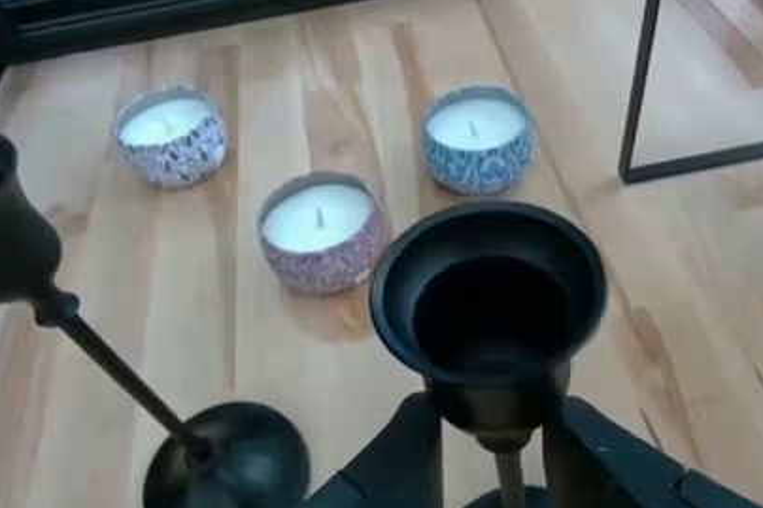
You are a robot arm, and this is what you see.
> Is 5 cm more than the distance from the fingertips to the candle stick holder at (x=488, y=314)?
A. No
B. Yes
B.
